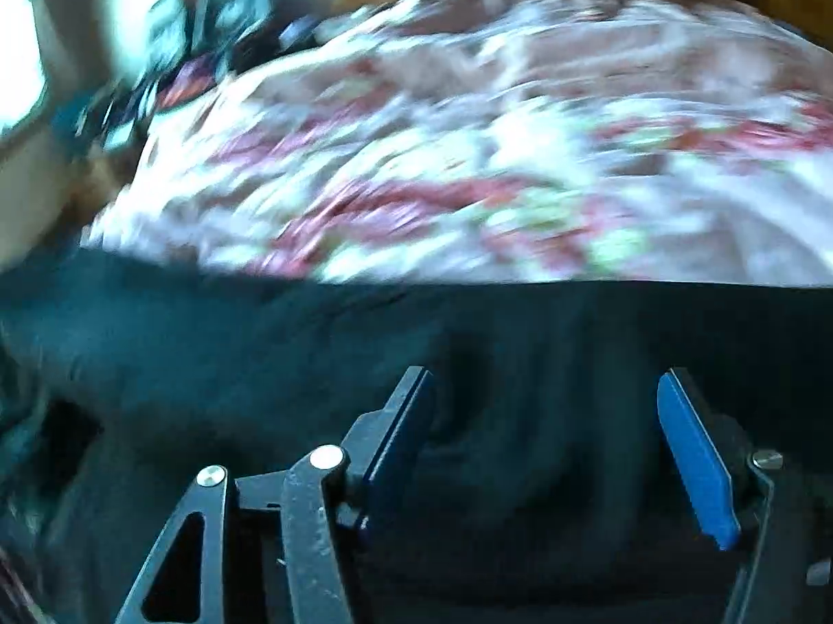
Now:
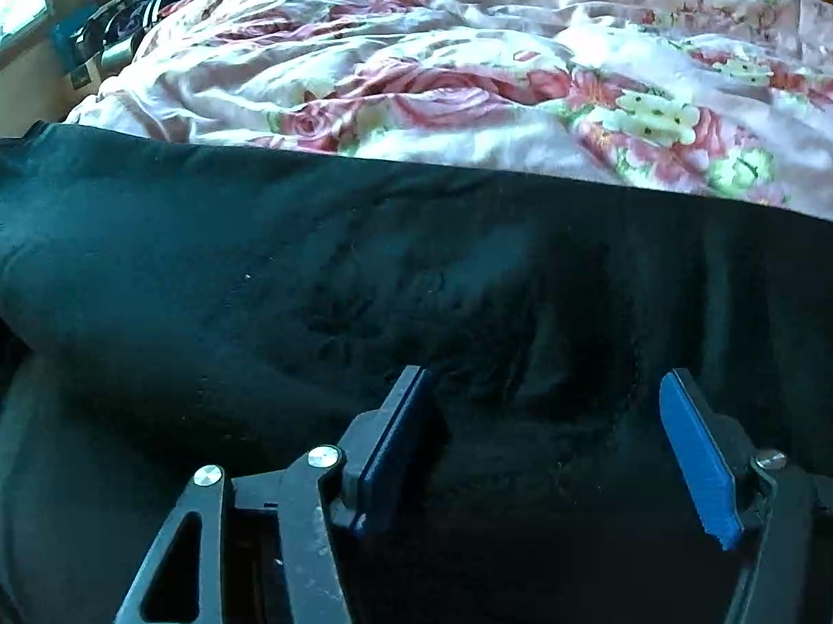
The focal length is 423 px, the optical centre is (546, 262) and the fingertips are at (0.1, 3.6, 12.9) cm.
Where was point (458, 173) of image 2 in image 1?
[386, 289]
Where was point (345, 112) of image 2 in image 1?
[317, 231]
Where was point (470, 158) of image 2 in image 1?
[400, 272]
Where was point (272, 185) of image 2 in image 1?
[264, 304]
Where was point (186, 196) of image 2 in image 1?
[201, 313]
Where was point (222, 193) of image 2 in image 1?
[228, 310]
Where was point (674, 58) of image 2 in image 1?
[578, 142]
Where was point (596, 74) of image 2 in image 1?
[504, 176]
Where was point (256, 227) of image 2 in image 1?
[255, 337]
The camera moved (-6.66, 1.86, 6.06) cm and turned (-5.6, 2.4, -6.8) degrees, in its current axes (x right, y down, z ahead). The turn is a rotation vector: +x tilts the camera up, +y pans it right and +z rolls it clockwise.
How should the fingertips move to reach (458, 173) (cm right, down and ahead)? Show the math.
Match in image 1: (386, 289)
Lens distortion: too large to triangulate
Depth by eye ≈ 17.9 cm
Right of the camera ≈ -3.8 cm
Down from the camera ≈ -3.9 cm
From the fingertips = (right, down, depth) - fingertips = (-3.8, -3.9, 17.9) - (0.1, 3.6, 12.9) = (-3.9, -7.5, 5.0) cm
Between the fingers? no
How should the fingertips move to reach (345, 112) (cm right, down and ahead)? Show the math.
Match in image 1: (317, 231)
Lens distortion: too large to triangulate
Depth by eye ≈ 22.3 cm
Right of the camera ≈ -12.1 cm
Down from the camera ≈ -9.1 cm
From the fingertips = (right, down, depth) - fingertips = (-12.1, -9.1, 22.3) - (0.1, 3.6, 12.9) = (-12.2, -12.7, 9.4) cm
Between the fingers? no
